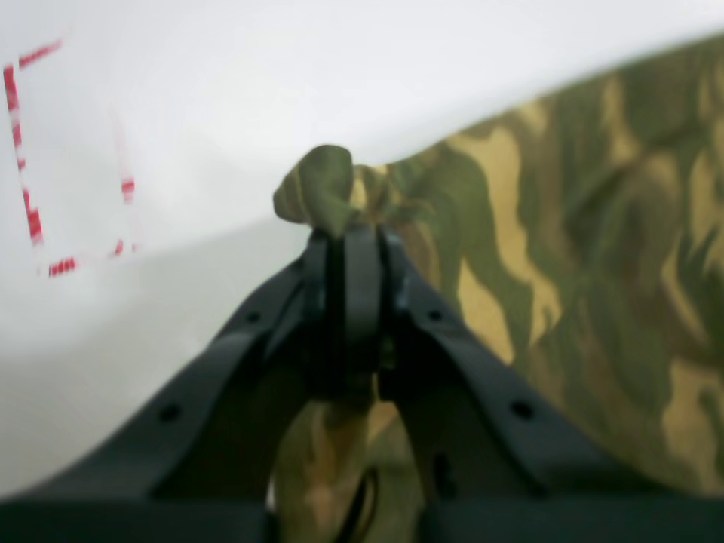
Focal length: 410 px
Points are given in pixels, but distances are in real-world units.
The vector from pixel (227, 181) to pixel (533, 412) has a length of 8.2in.
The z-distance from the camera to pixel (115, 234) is 9.9in.
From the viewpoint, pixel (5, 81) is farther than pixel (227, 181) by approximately 3.2in.
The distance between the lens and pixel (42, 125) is 11.4in.
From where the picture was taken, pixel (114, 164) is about 10.2in away.
